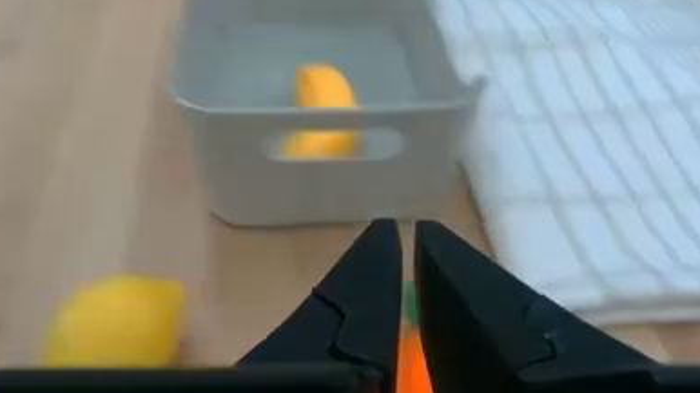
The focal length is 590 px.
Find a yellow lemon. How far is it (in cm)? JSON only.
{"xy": [118, 330], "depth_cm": 20.5}
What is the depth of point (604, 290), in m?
0.250
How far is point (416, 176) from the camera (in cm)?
26.8
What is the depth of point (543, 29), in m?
0.392
